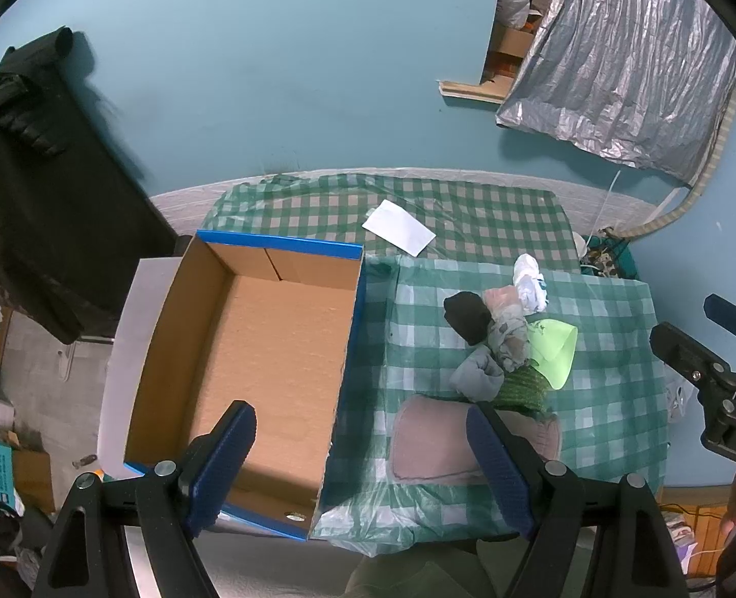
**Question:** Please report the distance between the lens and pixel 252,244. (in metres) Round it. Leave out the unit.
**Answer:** 0.36

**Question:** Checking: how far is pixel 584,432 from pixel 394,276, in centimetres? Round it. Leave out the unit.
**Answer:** 37

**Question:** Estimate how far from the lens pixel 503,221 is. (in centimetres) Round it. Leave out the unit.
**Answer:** 91

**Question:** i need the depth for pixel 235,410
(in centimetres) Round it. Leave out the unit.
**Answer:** 10

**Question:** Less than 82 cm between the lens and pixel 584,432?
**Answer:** yes

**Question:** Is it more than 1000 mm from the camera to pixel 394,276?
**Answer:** no

